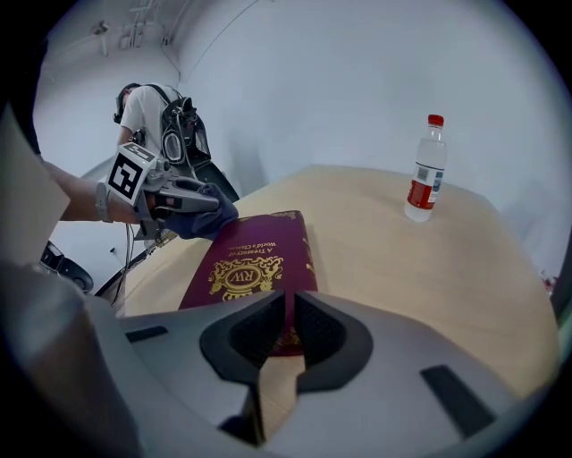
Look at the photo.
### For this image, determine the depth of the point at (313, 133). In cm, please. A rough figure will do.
About 76 centimetres.

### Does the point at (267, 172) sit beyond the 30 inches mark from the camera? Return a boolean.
True

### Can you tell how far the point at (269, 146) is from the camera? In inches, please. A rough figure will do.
About 41 inches.

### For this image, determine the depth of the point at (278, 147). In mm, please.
About 984 millimetres.

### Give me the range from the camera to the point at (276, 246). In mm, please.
About 188 millimetres.

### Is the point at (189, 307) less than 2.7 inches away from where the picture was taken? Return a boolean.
False

